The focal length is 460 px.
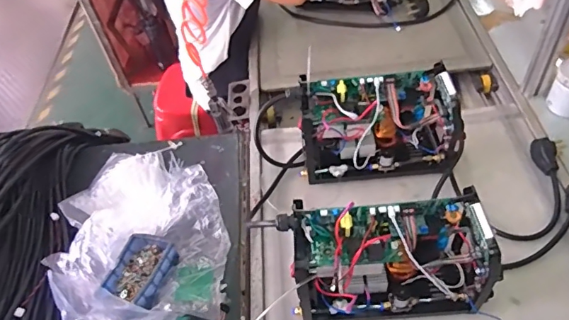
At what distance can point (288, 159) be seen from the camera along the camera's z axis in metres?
1.013

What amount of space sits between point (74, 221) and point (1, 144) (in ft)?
0.942

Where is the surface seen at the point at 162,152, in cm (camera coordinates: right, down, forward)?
(-27.9, -1.4, 106.3)

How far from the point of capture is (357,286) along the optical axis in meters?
0.740

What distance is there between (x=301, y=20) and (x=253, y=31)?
16.2 cm

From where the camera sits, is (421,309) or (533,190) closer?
(421,309)

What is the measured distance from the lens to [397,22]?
1332 mm

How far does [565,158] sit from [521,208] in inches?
7.67

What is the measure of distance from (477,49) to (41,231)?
112.4 cm

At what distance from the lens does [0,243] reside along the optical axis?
86.8 centimetres

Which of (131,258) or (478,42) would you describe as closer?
(131,258)

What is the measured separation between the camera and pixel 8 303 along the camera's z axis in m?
0.812

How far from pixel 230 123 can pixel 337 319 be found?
0.595 m

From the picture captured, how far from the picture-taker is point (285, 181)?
3.183ft

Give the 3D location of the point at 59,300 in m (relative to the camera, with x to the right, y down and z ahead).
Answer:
(-0.355, 0.223, 0.716)

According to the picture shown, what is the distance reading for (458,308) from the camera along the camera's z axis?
726 millimetres

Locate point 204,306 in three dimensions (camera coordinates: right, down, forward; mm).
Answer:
(-135, 248, 753)

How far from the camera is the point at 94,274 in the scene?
82.1 centimetres

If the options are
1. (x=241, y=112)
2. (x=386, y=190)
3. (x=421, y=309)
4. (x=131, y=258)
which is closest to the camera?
(x=421, y=309)

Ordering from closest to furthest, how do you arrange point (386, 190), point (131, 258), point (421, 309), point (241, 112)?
point (421, 309) < point (131, 258) < point (386, 190) < point (241, 112)

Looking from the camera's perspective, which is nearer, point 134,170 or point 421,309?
point 421,309

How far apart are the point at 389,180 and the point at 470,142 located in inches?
8.36

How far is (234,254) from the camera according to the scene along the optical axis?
2.806ft
